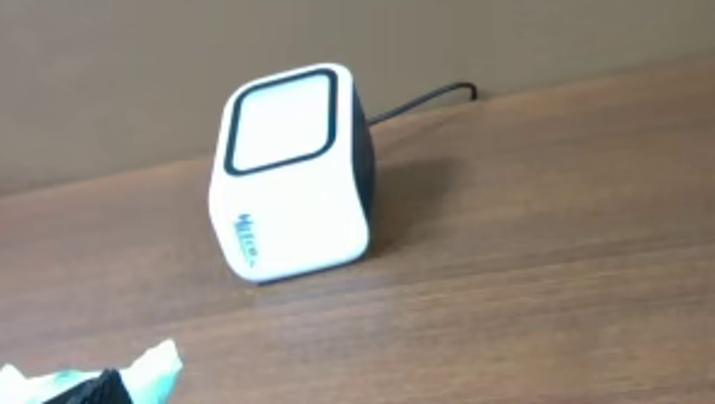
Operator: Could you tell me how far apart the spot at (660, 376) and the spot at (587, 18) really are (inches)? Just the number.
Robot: 13.0
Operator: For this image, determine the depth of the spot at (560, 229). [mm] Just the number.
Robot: 441
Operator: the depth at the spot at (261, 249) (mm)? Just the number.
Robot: 490
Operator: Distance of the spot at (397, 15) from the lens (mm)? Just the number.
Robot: 611
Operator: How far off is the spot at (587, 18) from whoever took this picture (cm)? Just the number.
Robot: 57.3
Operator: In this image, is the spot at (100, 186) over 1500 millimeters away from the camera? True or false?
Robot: False.
